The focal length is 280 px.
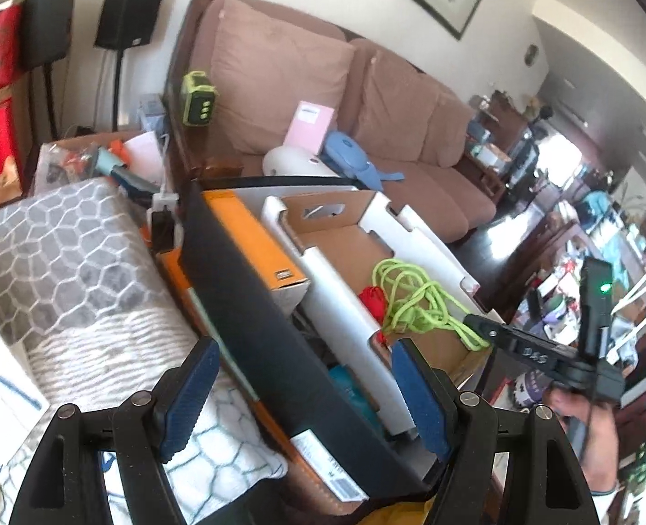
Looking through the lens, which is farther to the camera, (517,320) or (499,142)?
(499,142)

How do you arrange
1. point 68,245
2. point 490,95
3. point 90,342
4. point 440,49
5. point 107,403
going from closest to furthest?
point 107,403, point 90,342, point 68,245, point 440,49, point 490,95

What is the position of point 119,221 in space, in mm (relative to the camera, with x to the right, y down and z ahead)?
(-232, -49, 262)

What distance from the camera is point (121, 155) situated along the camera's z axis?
1.824 feet

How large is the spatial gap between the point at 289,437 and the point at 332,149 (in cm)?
82.8

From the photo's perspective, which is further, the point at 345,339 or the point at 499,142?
the point at 499,142

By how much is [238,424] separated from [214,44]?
3.084ft

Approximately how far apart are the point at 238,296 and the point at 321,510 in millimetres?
249

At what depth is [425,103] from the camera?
127.5 centimetres

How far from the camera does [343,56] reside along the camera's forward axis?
2.897 ft

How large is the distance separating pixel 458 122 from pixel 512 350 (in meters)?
1.83

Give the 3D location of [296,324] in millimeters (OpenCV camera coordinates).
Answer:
(-26, 60, 271)

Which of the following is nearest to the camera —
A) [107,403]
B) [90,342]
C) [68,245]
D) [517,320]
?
[107,403]

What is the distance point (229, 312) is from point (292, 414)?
4.23 inches

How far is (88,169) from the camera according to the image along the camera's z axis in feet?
1.54

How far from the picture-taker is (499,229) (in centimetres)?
295.0

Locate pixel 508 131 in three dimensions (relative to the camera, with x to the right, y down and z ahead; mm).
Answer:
(1864, -1297, 2154)

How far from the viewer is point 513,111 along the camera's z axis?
2058mm

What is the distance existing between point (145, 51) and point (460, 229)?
1.53 metres

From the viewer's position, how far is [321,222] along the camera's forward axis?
368 mm

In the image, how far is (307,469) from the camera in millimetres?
222

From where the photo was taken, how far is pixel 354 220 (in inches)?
16.13

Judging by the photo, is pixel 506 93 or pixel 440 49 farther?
pixel 506 93
